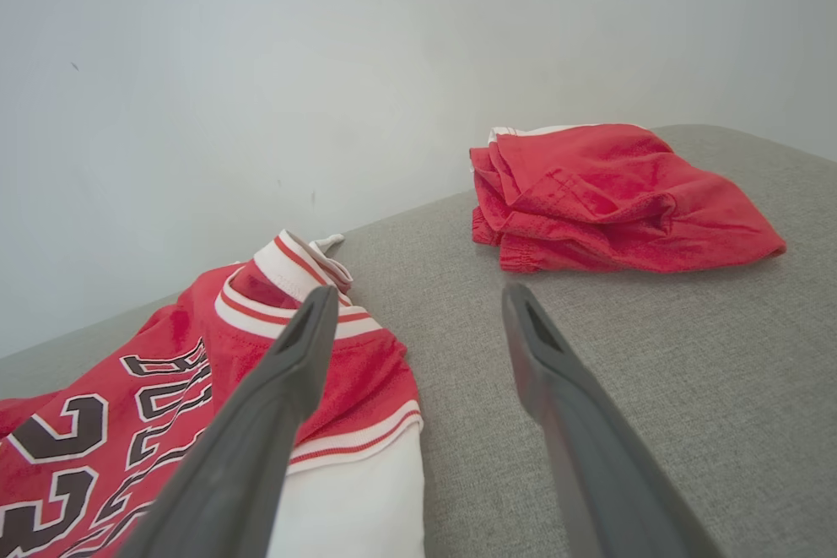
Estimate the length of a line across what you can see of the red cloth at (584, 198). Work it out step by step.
True size ~ 15.0 cm
Opposite edges: (478, 198), (747, 198)
Apparent size = 747 - 478 = 269 px
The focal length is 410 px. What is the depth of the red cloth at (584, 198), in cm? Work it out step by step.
Depth = focal length * true size / apparent size = 410 * 15.0 / 269 = 22.9 cm
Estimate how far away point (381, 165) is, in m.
0.53
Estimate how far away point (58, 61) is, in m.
0.43
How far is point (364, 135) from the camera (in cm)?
51.1
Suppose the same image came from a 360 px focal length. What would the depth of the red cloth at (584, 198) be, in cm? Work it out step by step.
Depth = focal length * true size / apparent size = 360 * 15.0 / 269 = 20.1 cm
